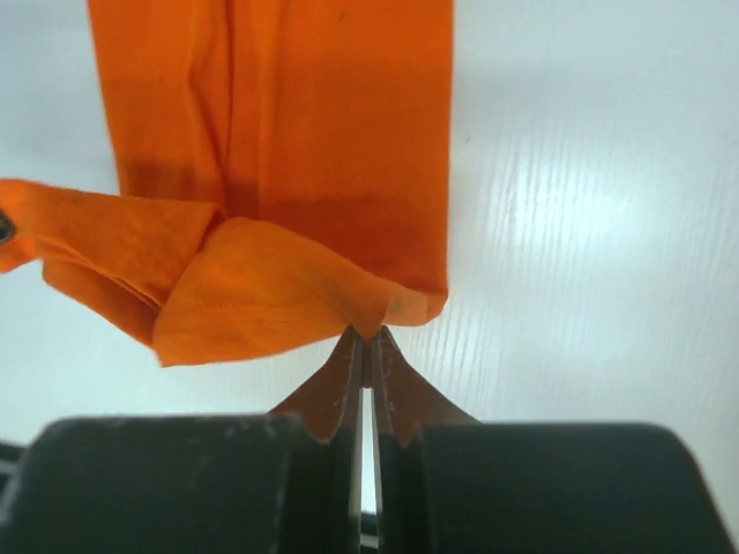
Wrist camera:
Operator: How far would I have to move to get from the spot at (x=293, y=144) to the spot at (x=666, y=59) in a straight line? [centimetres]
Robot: Just about 19.7 centimetres.
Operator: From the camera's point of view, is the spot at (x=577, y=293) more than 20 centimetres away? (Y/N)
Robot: Y
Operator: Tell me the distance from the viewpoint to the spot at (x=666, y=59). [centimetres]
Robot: Around 21.9 centimetres.
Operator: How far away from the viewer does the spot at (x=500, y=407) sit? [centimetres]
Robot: About 28.0 centimetres from the camera.
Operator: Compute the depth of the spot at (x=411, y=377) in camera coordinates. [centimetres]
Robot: 9.6 centimetres, roughly.
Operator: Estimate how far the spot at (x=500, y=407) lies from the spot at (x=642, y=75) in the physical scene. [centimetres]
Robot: approx 20.0 centimetres
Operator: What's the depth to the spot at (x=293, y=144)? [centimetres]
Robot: Around 25.5 centimetres.
